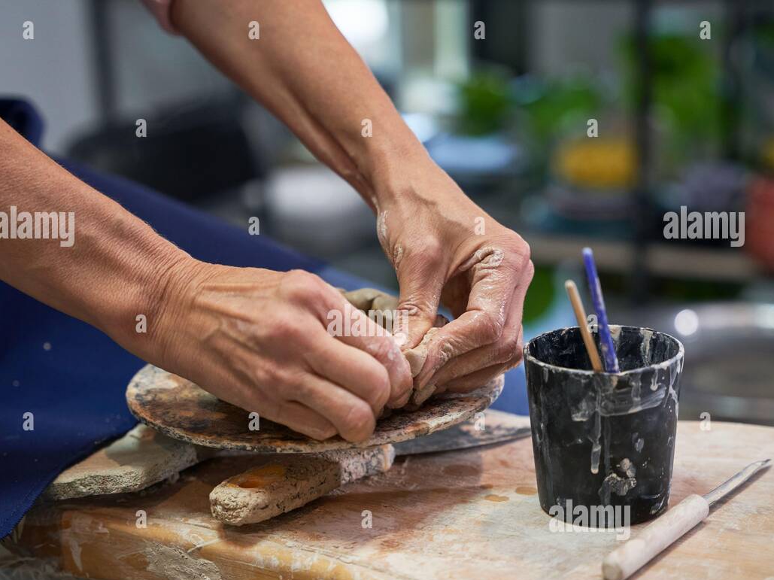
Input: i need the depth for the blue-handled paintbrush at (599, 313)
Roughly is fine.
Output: 84 cm
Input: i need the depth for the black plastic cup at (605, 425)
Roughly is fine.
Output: 83 cm
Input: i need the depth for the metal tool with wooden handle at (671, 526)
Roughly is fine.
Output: 82 cm
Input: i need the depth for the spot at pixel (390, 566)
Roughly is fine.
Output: 82 cm
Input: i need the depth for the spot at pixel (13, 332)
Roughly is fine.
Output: 102 cm
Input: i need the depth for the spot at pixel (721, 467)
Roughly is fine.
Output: 91 cm
